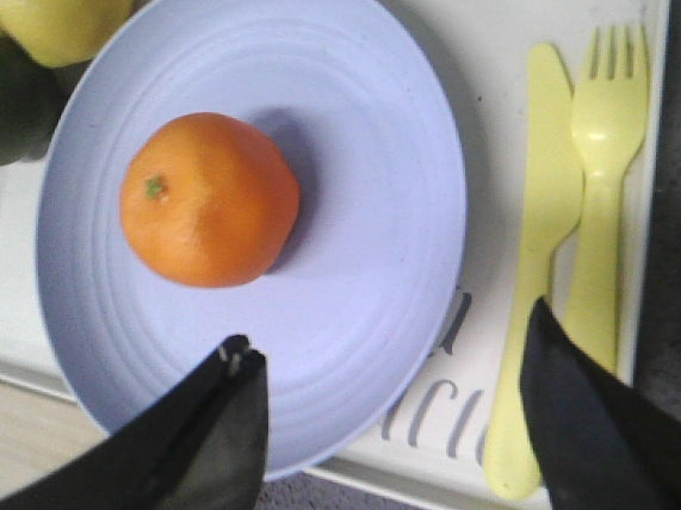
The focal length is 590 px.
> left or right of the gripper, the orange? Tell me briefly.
Left, judging by the image.
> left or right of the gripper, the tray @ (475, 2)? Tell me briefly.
Right, judging by the image.
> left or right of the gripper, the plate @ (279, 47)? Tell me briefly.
Left, judging by the image.
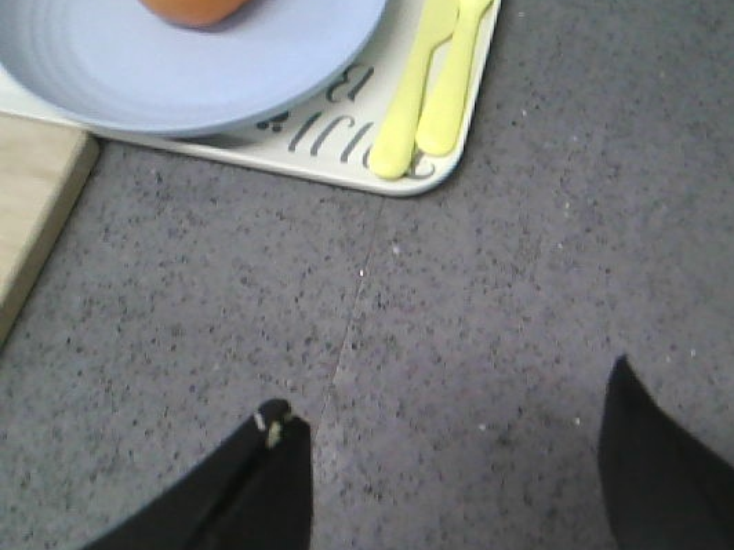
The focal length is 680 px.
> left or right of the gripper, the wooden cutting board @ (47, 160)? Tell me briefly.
Left, judging by the image.
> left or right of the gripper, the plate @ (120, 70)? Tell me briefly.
Left, judging by the image.
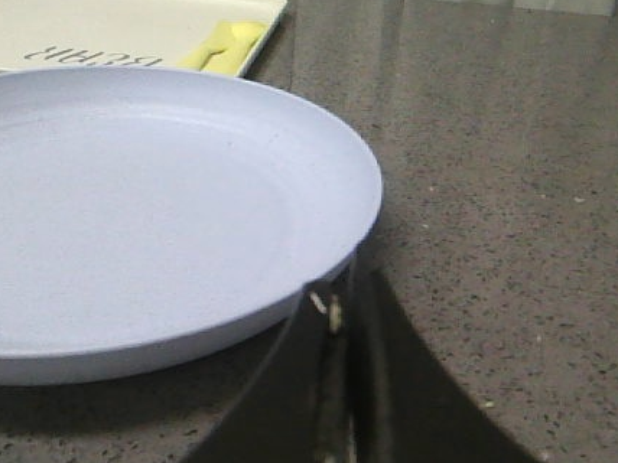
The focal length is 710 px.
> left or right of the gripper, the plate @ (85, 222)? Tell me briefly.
Left, judging by the image.
